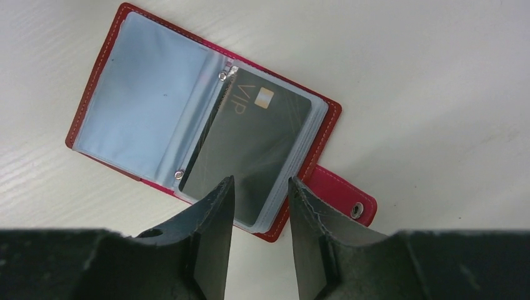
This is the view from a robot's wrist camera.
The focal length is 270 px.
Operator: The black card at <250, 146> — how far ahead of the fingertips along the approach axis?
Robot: 2.6cm
